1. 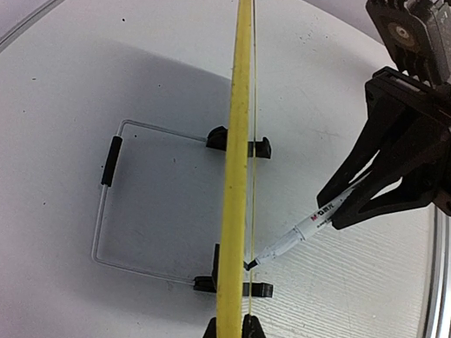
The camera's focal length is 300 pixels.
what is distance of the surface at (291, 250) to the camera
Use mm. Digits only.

298

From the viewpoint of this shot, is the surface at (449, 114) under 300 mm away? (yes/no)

yes

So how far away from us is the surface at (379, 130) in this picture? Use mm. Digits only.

161

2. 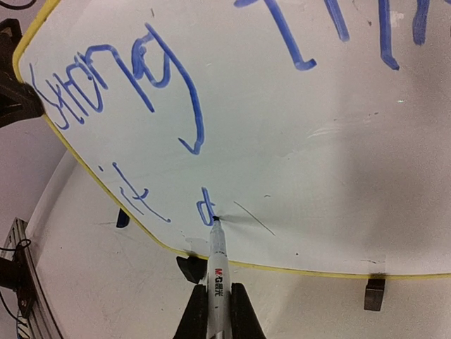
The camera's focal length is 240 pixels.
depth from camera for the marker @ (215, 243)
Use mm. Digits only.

116

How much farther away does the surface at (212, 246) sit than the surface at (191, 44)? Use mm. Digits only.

47

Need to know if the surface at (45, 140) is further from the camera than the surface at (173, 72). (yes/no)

yes

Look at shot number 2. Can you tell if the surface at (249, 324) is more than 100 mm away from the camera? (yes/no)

no

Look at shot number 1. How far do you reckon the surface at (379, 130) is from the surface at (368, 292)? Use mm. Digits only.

223

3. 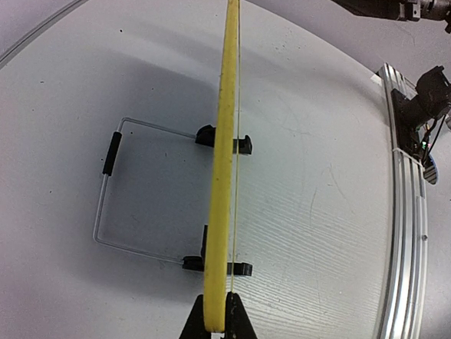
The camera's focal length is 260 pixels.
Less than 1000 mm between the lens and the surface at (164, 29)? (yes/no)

yes

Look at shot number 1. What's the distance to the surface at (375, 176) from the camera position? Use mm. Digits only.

145

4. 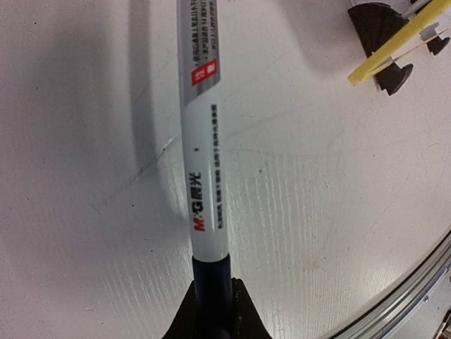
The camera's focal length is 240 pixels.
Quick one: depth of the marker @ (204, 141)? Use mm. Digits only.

57

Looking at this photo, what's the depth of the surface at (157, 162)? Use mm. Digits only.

116

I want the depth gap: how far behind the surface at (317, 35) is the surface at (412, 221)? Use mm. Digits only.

69

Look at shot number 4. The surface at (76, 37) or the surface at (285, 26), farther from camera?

surface at (285, 26)

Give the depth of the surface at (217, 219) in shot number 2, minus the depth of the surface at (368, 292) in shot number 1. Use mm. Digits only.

-146

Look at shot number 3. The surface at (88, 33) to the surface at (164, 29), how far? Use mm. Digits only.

146

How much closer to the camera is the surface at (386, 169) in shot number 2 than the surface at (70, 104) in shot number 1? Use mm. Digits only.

243

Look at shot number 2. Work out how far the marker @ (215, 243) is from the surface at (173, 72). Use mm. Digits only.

80

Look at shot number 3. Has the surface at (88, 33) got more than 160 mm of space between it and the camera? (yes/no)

yes

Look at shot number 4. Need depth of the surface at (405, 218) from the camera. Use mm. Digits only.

198

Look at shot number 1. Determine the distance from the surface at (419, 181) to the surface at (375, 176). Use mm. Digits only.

45

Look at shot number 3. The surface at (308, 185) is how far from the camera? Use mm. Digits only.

358

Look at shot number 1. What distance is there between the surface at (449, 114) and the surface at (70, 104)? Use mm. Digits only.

372

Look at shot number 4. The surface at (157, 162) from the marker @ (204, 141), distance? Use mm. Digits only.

65

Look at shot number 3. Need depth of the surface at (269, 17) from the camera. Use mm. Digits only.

556

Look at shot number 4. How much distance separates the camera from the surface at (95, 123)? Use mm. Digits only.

104

